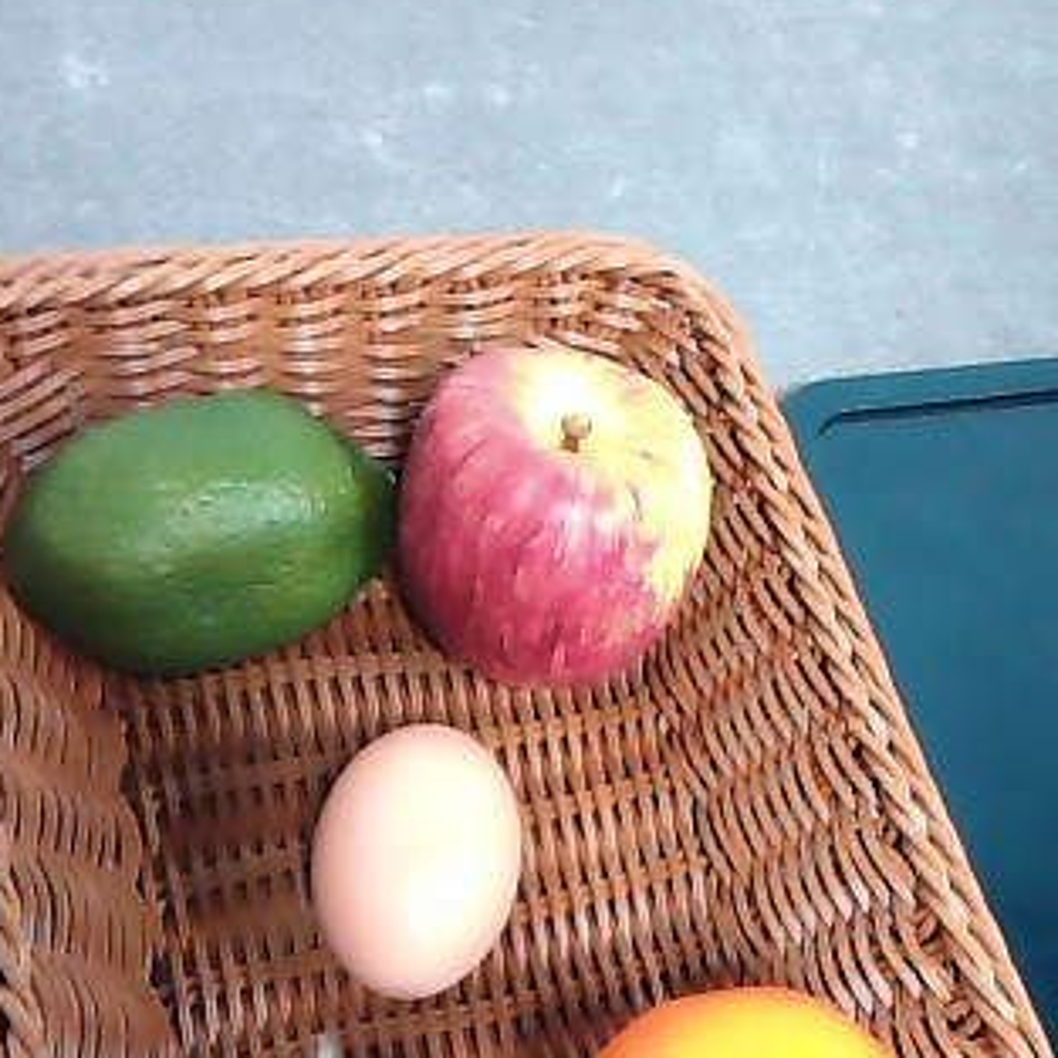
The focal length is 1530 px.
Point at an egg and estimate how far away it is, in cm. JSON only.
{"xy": [417, 823], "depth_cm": 31.7}
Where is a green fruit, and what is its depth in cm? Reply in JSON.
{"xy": [194, 529], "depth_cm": 31.8}
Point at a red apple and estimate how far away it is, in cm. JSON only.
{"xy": [552, 485], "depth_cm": 32.3}
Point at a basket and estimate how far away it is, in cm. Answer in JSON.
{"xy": [735, 806], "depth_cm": 37.1}
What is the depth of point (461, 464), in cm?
32.5
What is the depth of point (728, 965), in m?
0.365
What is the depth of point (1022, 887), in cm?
40.2
